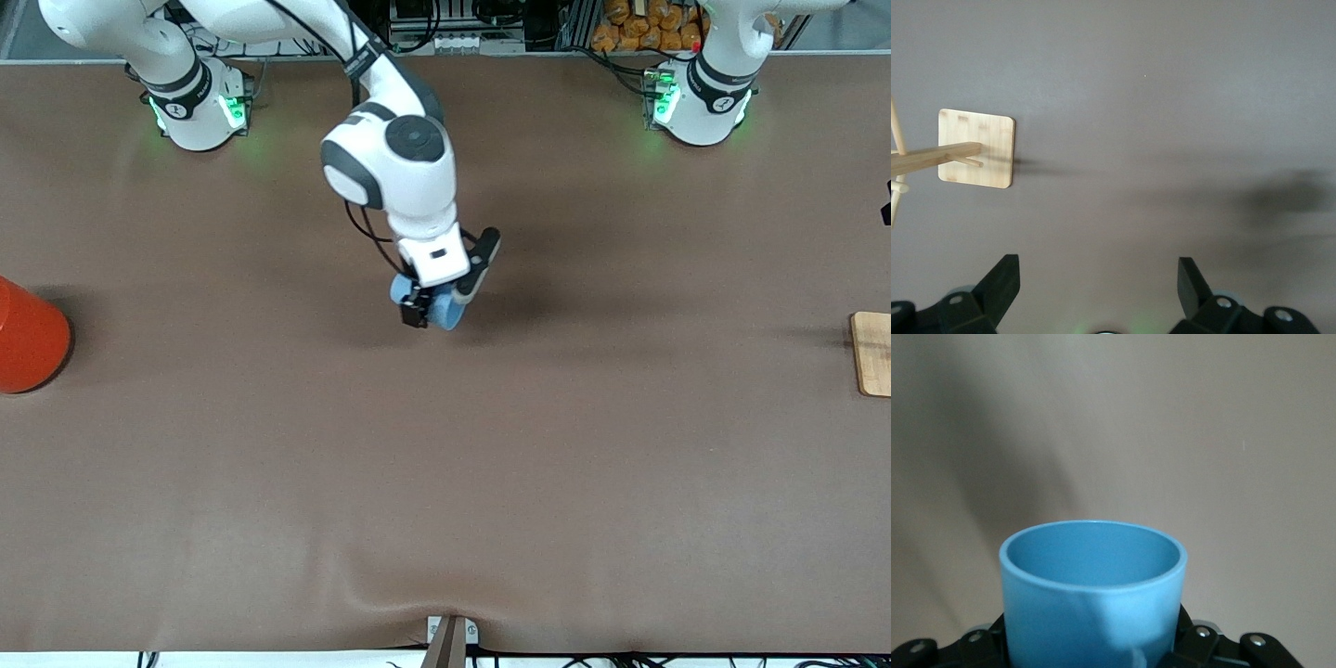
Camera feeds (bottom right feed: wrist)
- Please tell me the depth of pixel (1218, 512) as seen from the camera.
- 316 millimeters
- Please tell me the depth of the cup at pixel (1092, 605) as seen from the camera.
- 82 millimeters
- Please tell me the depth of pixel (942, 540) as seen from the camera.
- 268 millimeters
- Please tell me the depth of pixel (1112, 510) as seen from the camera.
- 293 millimeters
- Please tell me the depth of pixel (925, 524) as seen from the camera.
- 265 millimeters
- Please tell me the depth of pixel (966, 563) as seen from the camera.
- 272 millimeters
